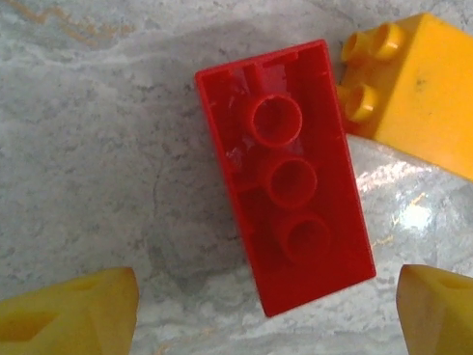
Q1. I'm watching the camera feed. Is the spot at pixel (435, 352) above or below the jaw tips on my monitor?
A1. below

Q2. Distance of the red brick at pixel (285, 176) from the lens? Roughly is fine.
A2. about 10 centimeters

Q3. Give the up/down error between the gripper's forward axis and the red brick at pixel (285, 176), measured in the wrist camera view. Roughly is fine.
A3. 2 centimeters up

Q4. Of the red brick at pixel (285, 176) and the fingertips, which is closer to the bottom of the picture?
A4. the fingertips

